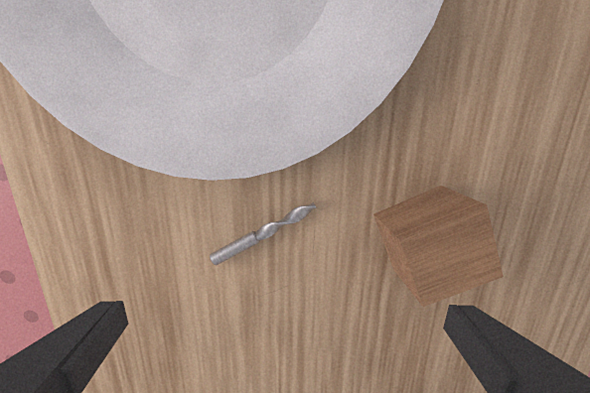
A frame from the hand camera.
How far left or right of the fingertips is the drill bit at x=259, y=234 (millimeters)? Left by 13 mm.
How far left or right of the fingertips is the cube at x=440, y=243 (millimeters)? Right by 72 mm.
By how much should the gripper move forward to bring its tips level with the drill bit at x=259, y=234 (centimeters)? 8.4 cm.
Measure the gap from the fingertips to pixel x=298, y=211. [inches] 3.4 in.
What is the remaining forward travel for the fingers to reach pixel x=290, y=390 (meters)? 0.086 m.
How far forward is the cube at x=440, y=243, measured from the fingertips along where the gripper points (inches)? 2.1 in.
